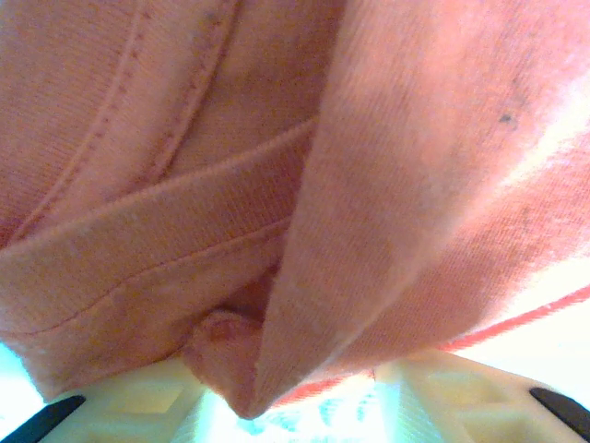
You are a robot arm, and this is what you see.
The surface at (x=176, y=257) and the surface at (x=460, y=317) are 6 centimetres apart.
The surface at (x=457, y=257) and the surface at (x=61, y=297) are 7 centimetres apart.
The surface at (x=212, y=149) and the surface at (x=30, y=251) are 3 centimetres apart.
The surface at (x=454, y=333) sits 8 centimetres from the camera.
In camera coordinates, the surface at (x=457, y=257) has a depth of 7 centimetres.
